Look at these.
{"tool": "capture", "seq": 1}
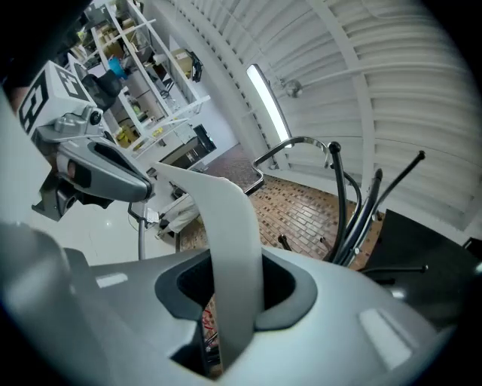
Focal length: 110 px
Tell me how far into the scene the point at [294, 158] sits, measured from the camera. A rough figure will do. Approximately 6 feet
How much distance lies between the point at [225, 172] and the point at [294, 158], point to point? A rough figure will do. Approximately 8 feet
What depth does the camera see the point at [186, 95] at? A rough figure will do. Approximately 5 feet
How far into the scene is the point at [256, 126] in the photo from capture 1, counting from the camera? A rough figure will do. Approximately 7 feet
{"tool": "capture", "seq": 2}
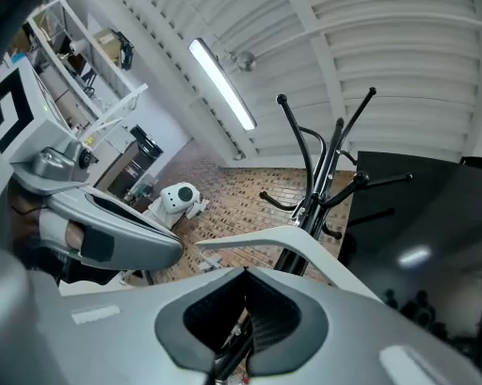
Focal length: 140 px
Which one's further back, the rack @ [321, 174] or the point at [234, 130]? The point at [234, 130]
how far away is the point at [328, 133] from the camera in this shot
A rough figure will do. Approximately 5 feet
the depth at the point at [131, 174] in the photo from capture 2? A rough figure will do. Approximately 15 feet
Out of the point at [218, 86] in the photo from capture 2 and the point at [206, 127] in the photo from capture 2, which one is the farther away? The point at [206, 127] in the photo from capture 2
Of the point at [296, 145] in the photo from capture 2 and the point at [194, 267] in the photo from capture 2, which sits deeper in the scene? The point at [296, 145] in the photo from capture 2
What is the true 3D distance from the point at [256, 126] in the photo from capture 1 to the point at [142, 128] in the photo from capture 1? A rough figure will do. Approximately 6 feet
